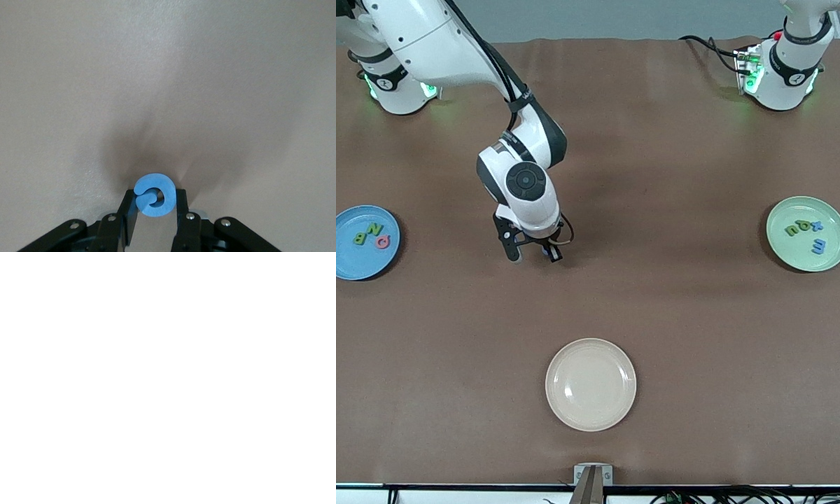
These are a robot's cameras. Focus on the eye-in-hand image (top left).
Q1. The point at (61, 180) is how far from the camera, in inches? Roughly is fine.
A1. 6

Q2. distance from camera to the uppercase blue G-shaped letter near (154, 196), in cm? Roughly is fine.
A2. 15

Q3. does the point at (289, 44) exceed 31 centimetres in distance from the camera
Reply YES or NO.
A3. NO

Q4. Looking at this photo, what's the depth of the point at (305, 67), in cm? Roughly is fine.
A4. 15

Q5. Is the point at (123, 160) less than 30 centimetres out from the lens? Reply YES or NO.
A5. YES

